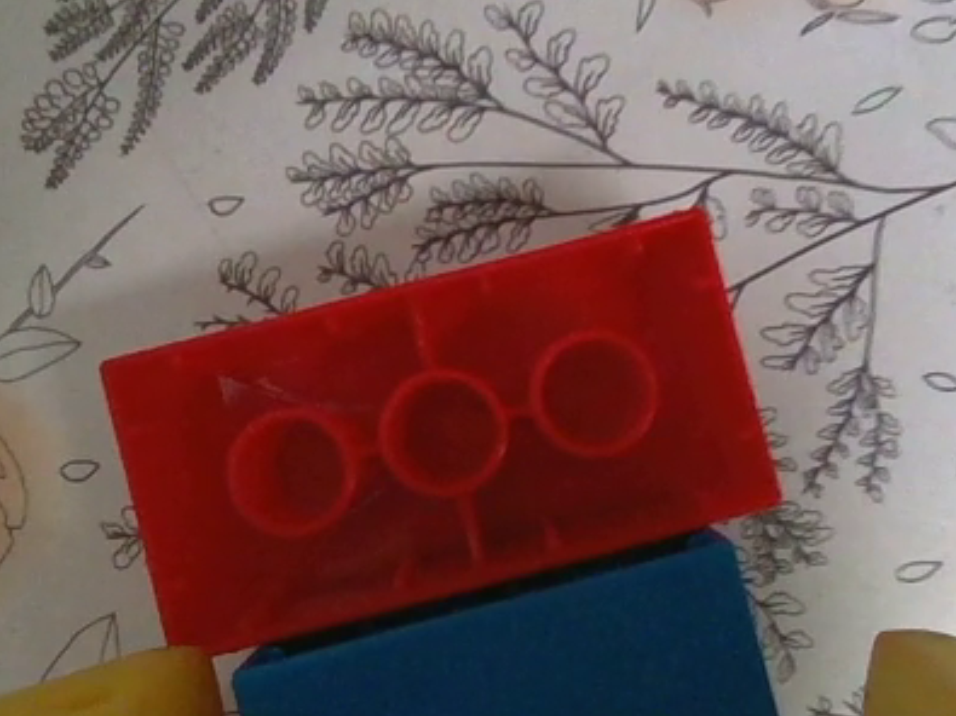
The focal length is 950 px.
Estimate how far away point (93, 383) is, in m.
0.117
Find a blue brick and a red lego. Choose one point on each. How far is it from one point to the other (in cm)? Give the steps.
Blue brick: pixel (497, 709), depth ≈ 8.5 cm
Red lego: pixel (463, 431), depth ≈ 9.5 cm
Gap across the image ≈ 2.5 cm
Depth gap = 9.5 − 8.5 = 1.0 cm
Distance = √(gap across the image² + depth gap²) = √(2.5² + 1.0²) = 2.7 cm
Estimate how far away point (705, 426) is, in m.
0.095
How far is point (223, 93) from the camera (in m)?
0.119
